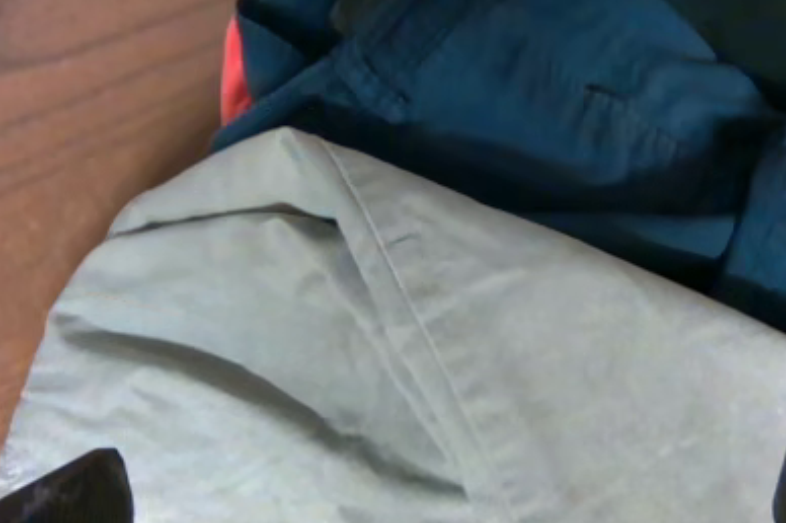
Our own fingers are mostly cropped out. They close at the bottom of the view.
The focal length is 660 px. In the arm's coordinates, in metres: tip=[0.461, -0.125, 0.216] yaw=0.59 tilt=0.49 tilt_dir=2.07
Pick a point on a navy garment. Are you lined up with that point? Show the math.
Navy garment: at (523, 80)
Where the gripper would land: (432, 388)
Gap right in the image ≈ 0.039 m
Gap up in the image ≈ 0.122 m
Image right, in the arm's axes = (cos(yaw), sin(yaw)) = (cos(0.59), sin(0.59)) = (0.831, 0.556)
Image up, in the arm's axes = (-sin(yaw), cos(yaw)) = (-0.556, 0.831)
Move = gap right · image right + gap up · image up = 0.039 · (0.831, 0.556) + 0.122 · (-0.556, 0.831) = (-0.035, 0.123) m
New position = tip + move = (0.461, -0.125) + (-0.035, 0.123) = (0.426, -0.002) m
Length of the move = √((-0.035)² + 0.123²) = 0.128 m
Lined up (within 0.02 m)? 0.128 ≥ 0.02, so no
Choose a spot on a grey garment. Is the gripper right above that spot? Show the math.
Grey garment: at (450, 428)
Where the gripper would land: (432, 388)
Gap right in the image ≈ 0.006 m
Gap up in the image ≈ -0.014 m
Image right, in the arm's axes = (cos(yaw), sin(yaw)) = (cos(0.59), sin(0.59)) = (0.831, 0.556)
Image up, in the arm's axes = (-sin(yaw), cos(yaw)) = (-0.556, 0.831)
Move = gap right · image right + gap up · image up = 0.006 · (0.831, 0.556) + (-0.014) · (-0.556, 0.831) = (0.013, -0.008) m
New position = tip + move = (0.461, -0.125) + (0.013, -0.008) = (0.474, -0.133) m
Length of the move = √(0.013² + (-0.008)²) = 0.015 m
Lined up (within 0.02 m)? 0.015 < 0.02, so yes
